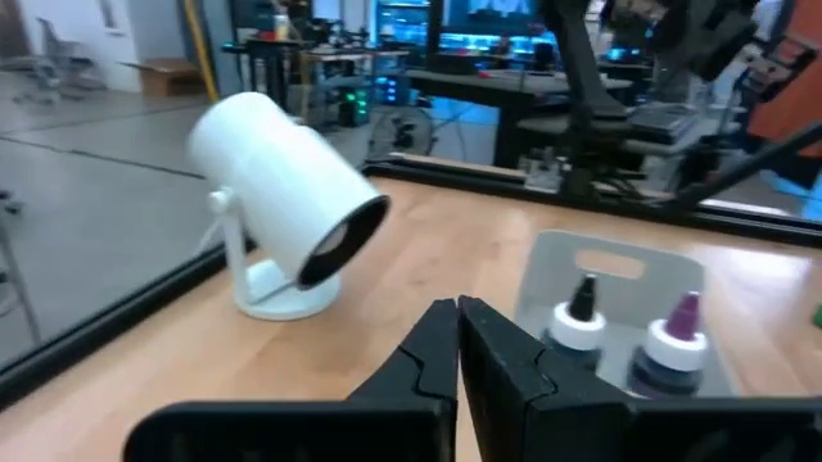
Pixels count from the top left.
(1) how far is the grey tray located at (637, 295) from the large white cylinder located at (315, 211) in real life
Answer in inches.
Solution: 11.8 inches
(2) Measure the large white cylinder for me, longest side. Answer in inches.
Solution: 6.8 inches
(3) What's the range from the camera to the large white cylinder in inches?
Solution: 12.5 inches
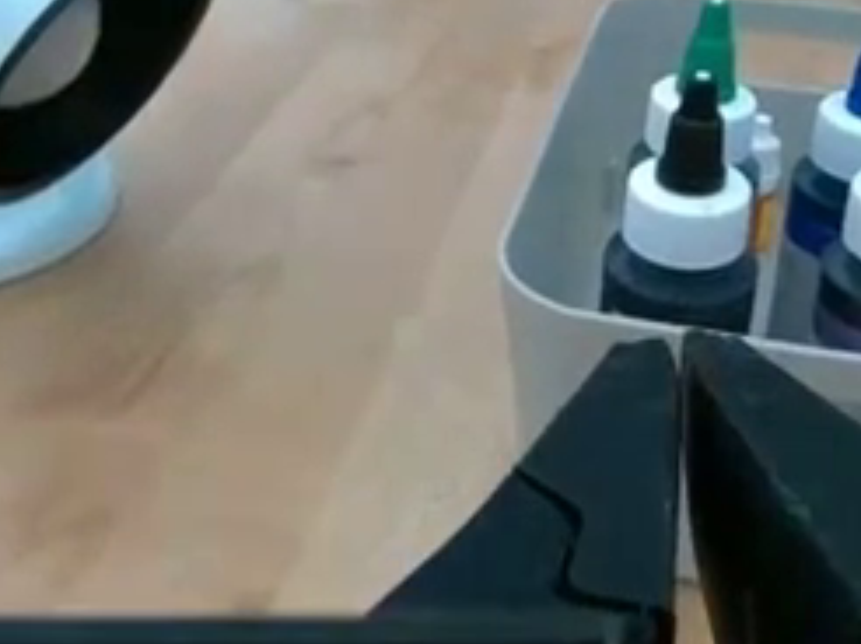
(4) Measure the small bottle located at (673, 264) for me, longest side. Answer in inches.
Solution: 1.9 inches
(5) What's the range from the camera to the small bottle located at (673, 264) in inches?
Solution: 9.8 inches
